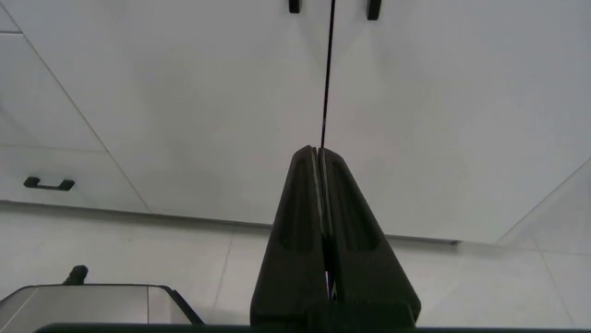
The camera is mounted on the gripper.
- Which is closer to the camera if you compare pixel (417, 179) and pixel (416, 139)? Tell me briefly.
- Of pixel (417, 179) and pixel (416, 139), the shallower in depth is pixel (416, 139).
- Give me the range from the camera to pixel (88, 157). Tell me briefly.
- Pixel (88, 157) has a depth from the camera of 58.4 cm.
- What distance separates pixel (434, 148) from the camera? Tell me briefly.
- Pixel (434, 148) sits 50.6 cm from the camera.
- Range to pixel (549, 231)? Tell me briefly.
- Relative to the camera, pixel (549, 231) sits at a depth of 84.2 cm.
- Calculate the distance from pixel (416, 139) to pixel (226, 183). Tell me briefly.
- The vector from pixel (416, 139) to pixel (226, 183) has a length of 36.9 cm.
